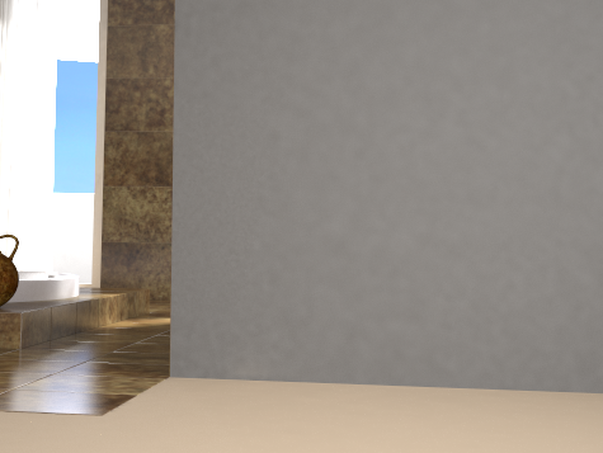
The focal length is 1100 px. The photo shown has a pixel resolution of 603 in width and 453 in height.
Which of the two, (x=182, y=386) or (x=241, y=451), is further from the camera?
(x=182, y=386)

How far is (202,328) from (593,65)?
134 cm

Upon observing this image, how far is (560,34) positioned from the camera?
10.4 ft

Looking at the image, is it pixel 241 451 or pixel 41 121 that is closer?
pixel 241 451

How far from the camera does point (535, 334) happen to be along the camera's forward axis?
318 cm

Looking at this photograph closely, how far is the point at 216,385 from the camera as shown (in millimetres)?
3127

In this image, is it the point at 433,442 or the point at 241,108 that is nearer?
the point at 433,442

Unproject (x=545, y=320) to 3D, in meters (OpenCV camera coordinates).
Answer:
(0.65, 0.24, 3.17)

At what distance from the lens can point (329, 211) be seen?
323cm

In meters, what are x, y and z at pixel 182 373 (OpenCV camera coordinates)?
(-0.35, 0.41, 3.27)

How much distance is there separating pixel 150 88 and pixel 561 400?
4669 millimetres

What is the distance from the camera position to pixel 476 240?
3193mm

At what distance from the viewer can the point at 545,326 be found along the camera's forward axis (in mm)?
3174

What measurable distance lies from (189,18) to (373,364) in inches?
44.3

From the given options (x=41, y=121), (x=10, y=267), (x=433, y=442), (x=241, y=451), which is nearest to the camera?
(x=241, y=451)

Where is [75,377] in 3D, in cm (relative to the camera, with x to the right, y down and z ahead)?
(-64, 42, 319)

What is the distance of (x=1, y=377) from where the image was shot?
315 cm

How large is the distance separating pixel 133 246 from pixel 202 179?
3999 millimetres

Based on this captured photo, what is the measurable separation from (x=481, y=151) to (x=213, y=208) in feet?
2.57

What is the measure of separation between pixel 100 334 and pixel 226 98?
167cm

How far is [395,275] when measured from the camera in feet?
10.5

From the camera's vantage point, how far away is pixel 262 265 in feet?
10.7

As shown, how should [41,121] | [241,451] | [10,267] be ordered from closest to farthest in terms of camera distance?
[241,451] → [10,267] → [41,121]
